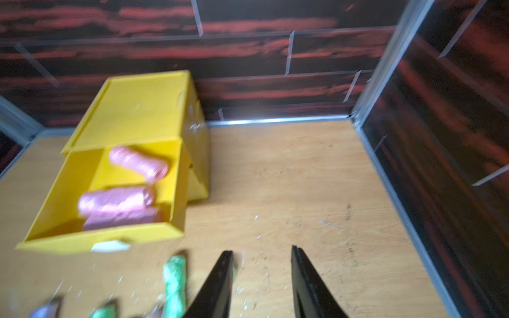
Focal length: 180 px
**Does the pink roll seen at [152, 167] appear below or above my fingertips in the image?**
above

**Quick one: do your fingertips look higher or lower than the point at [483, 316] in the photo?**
higher

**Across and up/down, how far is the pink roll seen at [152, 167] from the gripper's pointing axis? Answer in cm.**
18.8 cm to the left / 6.7 cm down

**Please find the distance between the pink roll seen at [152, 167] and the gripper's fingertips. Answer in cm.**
29.0 cm

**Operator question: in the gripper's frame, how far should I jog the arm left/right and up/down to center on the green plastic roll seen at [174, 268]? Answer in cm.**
17.0 cm to the left / 25.8 cm down

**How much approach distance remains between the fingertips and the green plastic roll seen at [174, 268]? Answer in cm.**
16.3 cm

